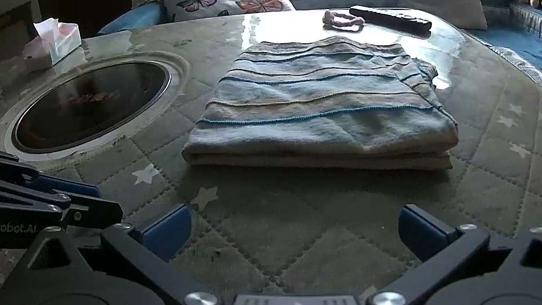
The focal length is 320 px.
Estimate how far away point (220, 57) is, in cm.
43.3
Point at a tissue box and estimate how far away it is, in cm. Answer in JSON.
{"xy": [56, 39], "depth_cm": 50.3}
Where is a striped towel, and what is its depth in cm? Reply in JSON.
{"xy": [333, 102], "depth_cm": 26.0}
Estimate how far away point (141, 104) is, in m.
0.336
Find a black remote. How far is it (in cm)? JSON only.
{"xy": [389, 18], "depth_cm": 55.4}
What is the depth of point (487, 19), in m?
1.815
